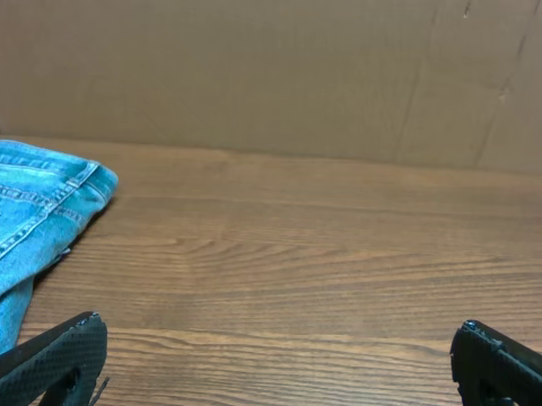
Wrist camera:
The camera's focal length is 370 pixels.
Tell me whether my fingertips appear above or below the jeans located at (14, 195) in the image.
below

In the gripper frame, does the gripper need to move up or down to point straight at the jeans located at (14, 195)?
down

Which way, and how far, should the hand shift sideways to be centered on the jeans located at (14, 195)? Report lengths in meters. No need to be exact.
left by 0.26 meters

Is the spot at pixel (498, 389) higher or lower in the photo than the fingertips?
lower

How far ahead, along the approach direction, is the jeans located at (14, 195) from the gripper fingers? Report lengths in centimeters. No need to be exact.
approximately 25 centimeters

